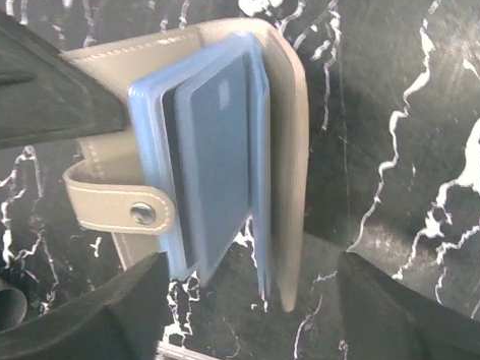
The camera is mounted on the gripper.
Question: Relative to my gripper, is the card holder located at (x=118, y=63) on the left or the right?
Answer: Left

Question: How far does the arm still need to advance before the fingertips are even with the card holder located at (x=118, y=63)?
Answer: 0.069 metres

